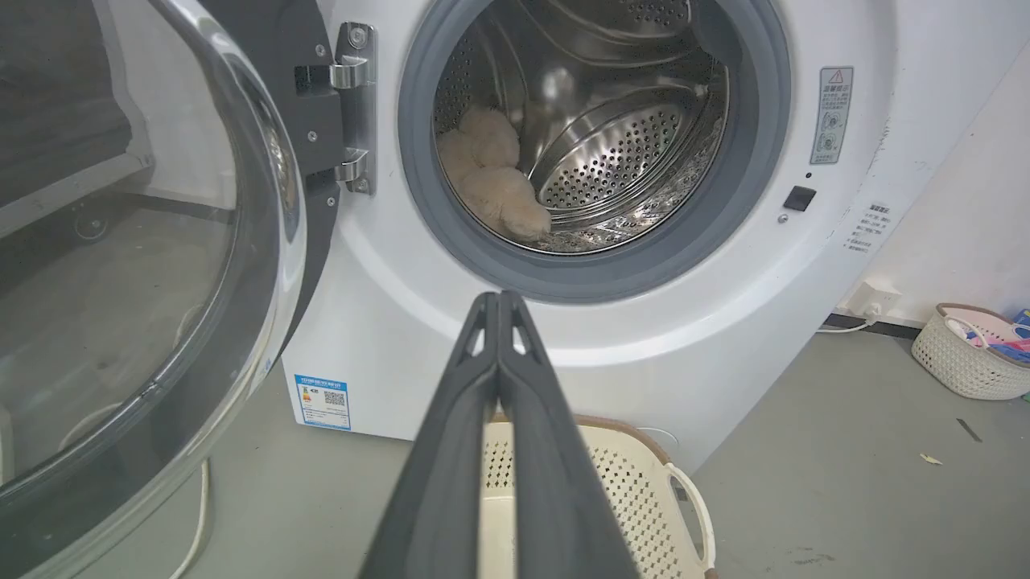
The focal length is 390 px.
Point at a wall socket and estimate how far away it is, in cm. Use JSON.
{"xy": [874, 294], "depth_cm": 101.8}
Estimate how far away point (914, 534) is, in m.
0.619
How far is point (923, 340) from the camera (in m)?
1.043
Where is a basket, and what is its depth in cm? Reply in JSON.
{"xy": [638, 473], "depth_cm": 52.2}
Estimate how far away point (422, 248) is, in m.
0.416
